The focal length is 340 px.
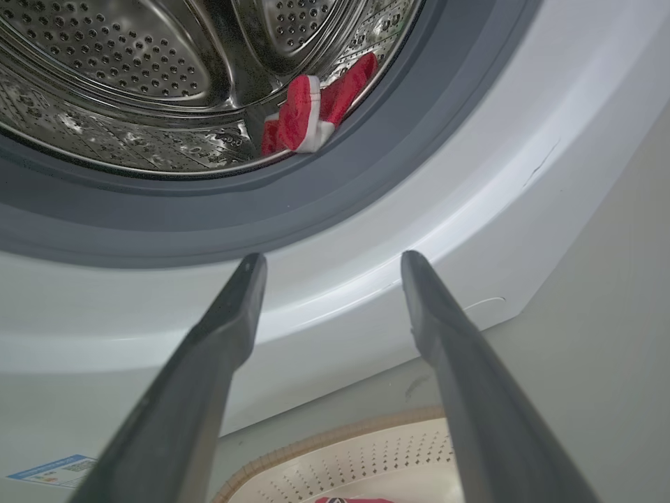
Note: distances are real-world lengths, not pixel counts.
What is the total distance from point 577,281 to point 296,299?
501 millimetres

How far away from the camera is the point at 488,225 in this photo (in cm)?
26.5

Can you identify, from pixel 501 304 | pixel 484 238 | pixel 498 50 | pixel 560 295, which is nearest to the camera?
pixel 498 50

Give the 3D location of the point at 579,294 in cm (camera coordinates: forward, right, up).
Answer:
(53.4, 38.7, -6.8)

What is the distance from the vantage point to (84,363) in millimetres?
239

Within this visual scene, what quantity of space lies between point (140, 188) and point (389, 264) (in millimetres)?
190

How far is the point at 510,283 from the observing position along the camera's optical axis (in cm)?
37.0

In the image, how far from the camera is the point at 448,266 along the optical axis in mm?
291

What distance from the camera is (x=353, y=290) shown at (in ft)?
0.95

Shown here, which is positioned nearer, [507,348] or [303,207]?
[303,207]

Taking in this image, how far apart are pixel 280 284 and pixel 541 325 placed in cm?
43.1

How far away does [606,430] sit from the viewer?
41.5 centimetres

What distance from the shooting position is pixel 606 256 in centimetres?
57.2

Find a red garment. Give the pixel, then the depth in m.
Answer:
(308, 105), 0.258 m

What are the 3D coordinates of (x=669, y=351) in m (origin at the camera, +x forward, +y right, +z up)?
(0.464, 0.473, -0.142)

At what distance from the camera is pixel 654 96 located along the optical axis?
212 millimetres

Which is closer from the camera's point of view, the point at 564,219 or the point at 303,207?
the point at 303,207

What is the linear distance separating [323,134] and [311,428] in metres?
0.36
